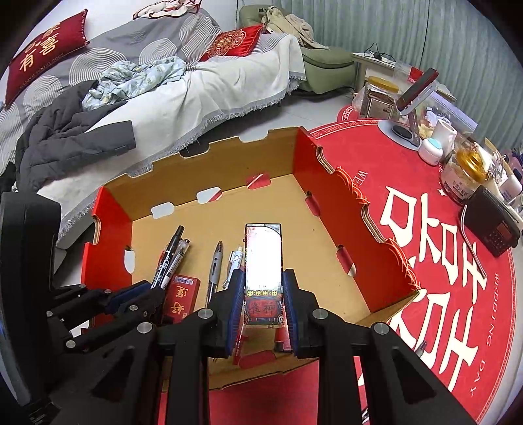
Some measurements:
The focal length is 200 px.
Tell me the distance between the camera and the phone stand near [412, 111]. approximately 33.7 cm
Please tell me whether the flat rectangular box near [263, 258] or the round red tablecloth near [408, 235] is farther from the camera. the round red tablecloth
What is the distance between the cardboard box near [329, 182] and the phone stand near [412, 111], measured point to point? approximately 38.7 cm
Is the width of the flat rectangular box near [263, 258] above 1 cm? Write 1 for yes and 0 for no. 1
